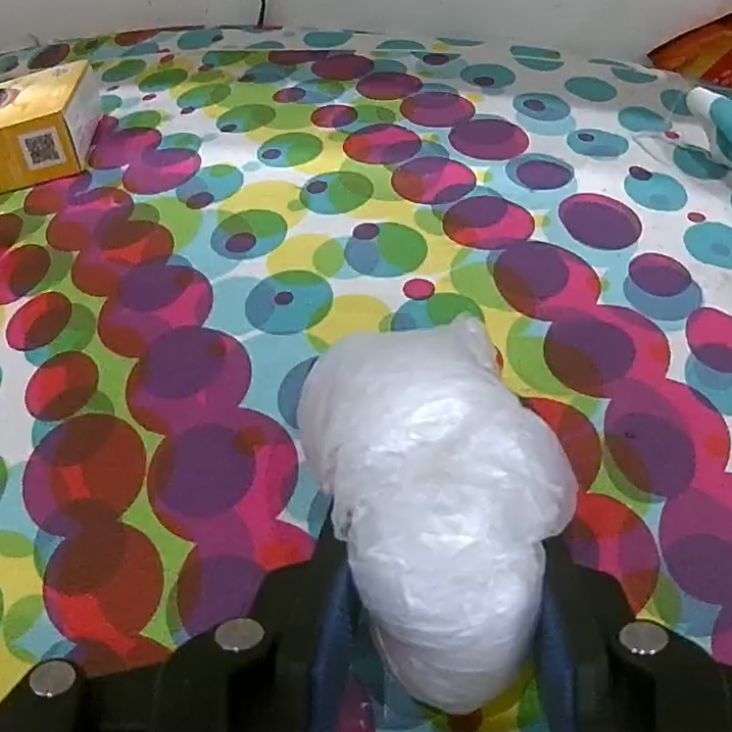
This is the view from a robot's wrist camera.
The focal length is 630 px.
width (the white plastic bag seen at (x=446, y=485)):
3.9 cm
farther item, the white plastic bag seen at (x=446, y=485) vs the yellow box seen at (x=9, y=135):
the yellow box
